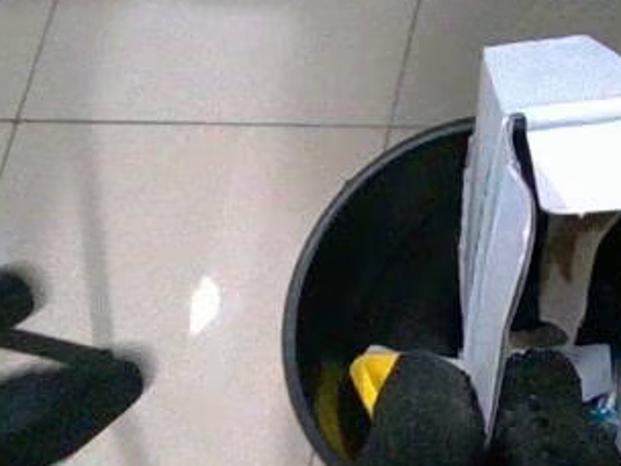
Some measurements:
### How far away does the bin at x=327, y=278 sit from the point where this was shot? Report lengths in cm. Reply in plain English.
Relative to the camera, the bin at x=327, y=278 sits at a depth of 54.4 cm.

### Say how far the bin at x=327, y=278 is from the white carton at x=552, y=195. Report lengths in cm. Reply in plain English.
Going straight from the bin at x=327, y=278 to the white carton at x=552, y=195 covers 47.1 cm.

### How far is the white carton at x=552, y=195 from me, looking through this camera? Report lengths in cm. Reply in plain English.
From the viewpoint of this photo, the white carton at x=552, y=195 is 7.5 cm away.

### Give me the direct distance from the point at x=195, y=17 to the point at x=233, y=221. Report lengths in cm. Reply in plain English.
The point at x=195, y=17 and the point at x=233, y=221 sit about 27.0 cm from each other.

